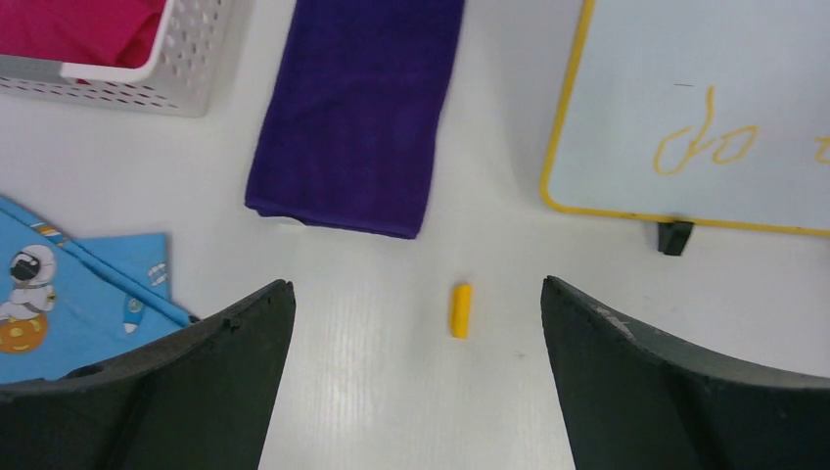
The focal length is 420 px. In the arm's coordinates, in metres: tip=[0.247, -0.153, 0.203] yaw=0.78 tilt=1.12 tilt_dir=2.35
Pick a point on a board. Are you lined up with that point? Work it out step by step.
Board: pixel (690, 137)
Where the gripper would land, going straight down: (421, 315)
Offset right in the picture ≈ 0.178 m
Offset up in the picture ≈ 0.109 m
Picture right, in the arm's axes = (cos(yaw), sin(yaw)) = (cos(0.78), sin(0.78)) = (0.711, 0.703)
Picture up, in the arm's axes = (-sin(yaw), cos(yaw)) = (-0.703, 0.711)
Move = offset right × picture right + offset up × picture up = 0.178 × (0.711, 0.703) + 0.109 × (-0.703, 0.711) = (0.050, 0.203) m
Goal = tip + move = (0.247, -0.153) + (0.050, 0.203) = (0.297, 0.050) m
Length of the move = √(0.050² + 0.203²) = 0.209 m
Lined up (within 0.02 m)? 0.209 ≥ 0.02, so no
